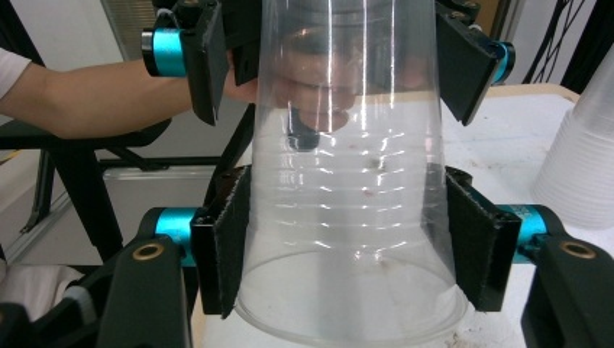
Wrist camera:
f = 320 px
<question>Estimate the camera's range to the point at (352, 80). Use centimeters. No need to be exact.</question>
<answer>7</answer>
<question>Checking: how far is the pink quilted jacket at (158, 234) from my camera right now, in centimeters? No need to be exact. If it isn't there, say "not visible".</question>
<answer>not visible</answer>
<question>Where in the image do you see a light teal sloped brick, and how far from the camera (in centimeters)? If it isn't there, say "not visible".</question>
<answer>not visible</answer>
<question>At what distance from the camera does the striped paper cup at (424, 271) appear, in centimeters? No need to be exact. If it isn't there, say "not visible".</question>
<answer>not visible</answer>
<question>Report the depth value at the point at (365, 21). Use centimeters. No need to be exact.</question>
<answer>7</answer>
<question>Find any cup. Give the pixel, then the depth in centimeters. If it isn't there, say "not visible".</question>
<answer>(348, 218), 7 cm</answer>
